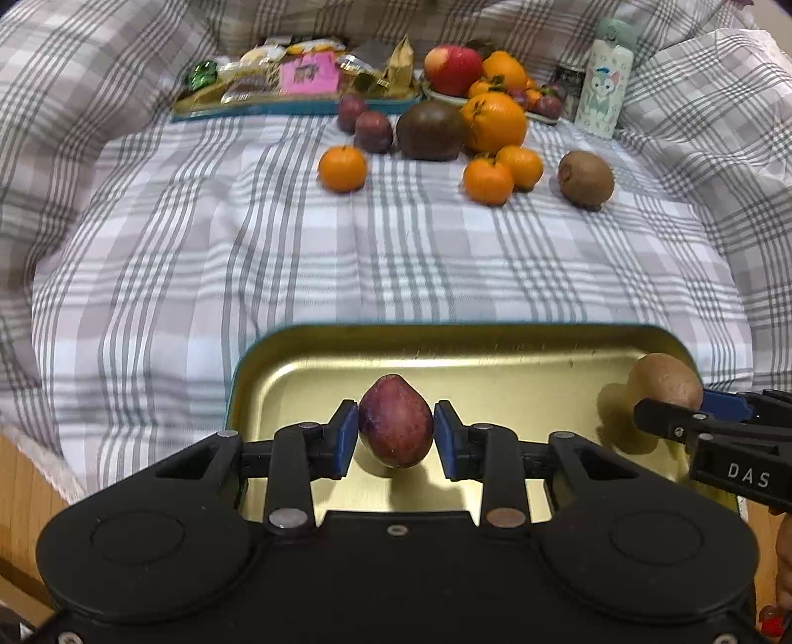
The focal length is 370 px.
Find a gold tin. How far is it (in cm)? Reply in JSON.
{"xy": [537, 381], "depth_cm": 22.9}
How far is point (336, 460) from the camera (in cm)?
10.2
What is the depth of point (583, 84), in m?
0.421
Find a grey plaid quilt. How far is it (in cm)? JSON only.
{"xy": [158, 244], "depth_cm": 23.6}
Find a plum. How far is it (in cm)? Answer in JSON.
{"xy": [394, 419], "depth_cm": 14.7}
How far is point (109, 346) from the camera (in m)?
0.190
